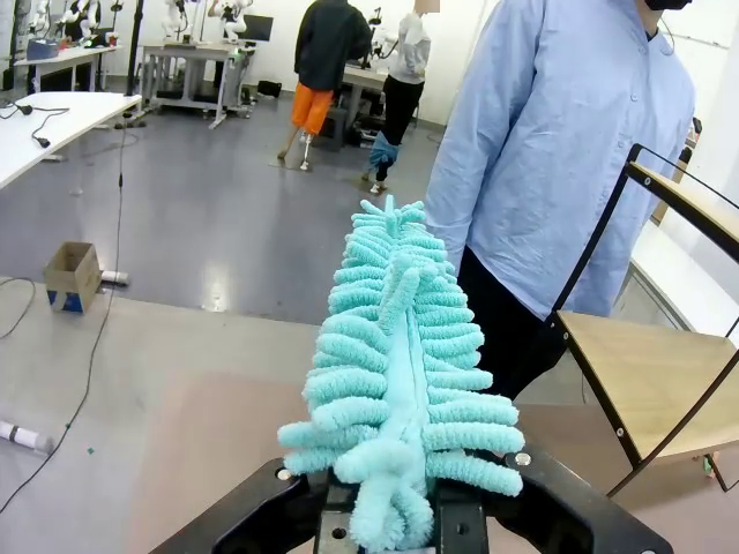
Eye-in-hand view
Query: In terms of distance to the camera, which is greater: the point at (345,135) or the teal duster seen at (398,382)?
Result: the point at (345,135)
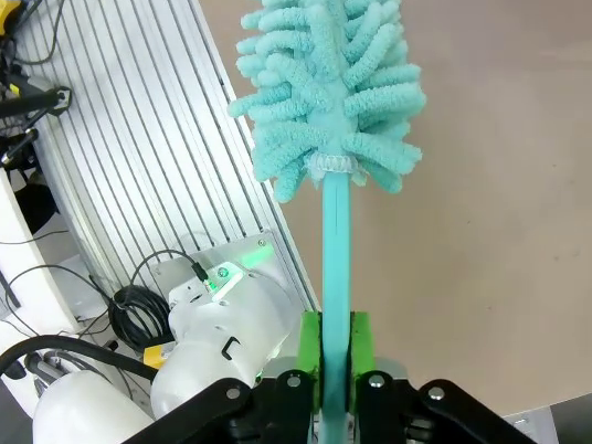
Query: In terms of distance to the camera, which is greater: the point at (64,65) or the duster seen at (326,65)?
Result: the point at (64,65)
